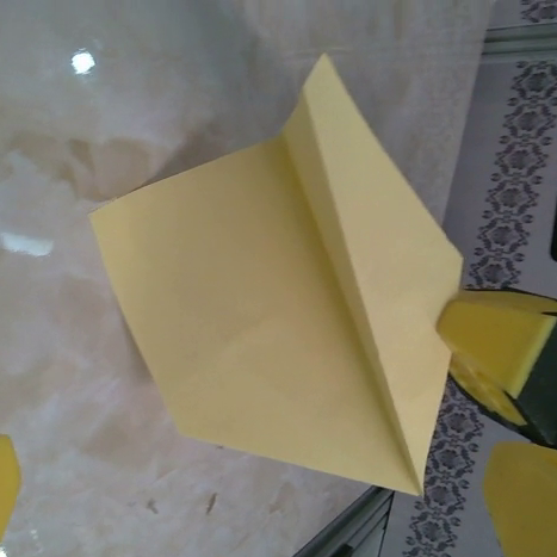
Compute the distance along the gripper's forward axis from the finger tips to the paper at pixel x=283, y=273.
It's 99 millimeters.
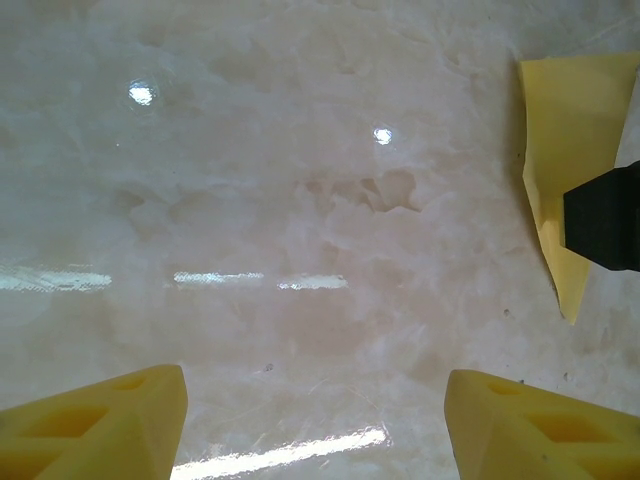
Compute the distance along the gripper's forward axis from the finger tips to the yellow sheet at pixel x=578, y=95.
It's 239 millimeters.
